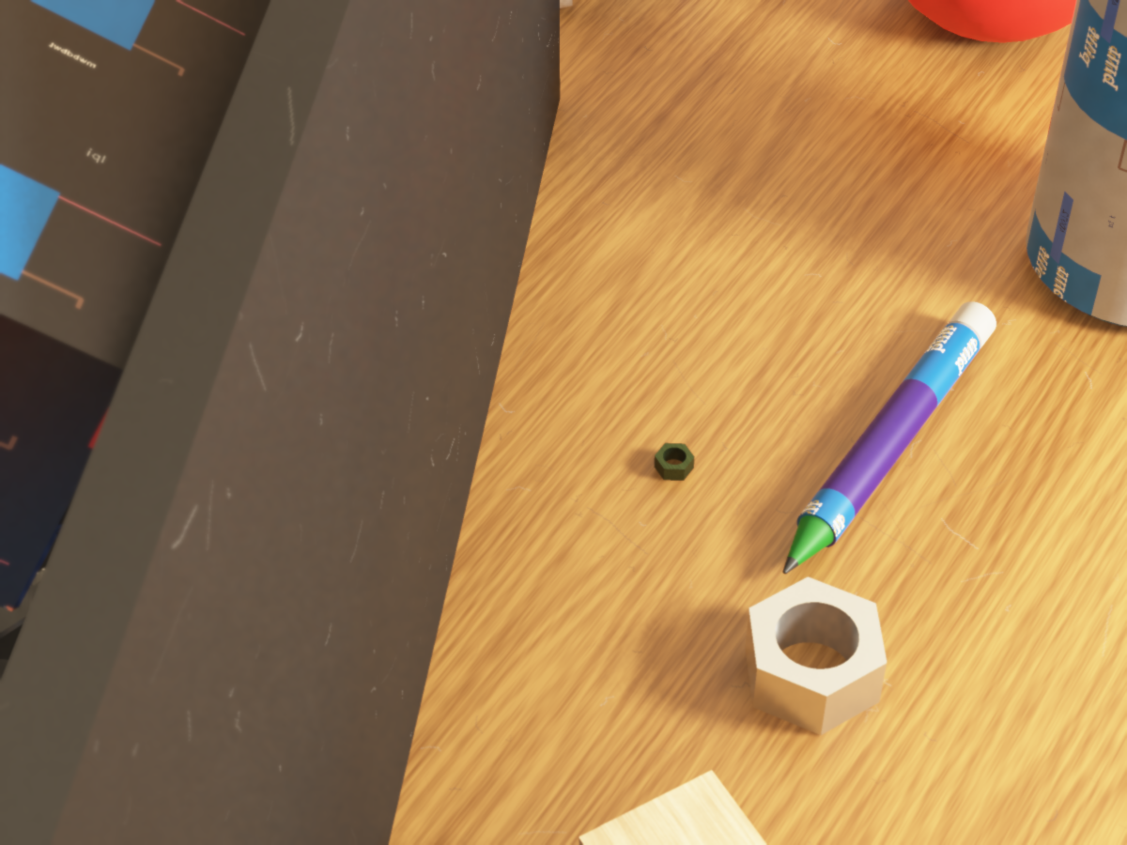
between the spot at pixel [1026, 36] and the spot at pixel [826, 609] which is further from camera
The spot at pixel [1026, 36] is the more distant one.
Tell me how far into the scene the nut at [676, 454] sits, measured from the camera.
Close to 58.8 cm.
Depth to the spot at pixel [773, 662], please.
Looks like 52.1 cm.
how far away is the spot at pixel [918, 541] from the camera in this shot
Depth: 57.0 cm.
What's the distance from my viewpoint to the marker at [889, 433]?
58.1 cm or so.
Report the point-to-point distance between the spot at pixel [1026, 36] and the nut at [676, 454].
Best guess: 21.2 cm.
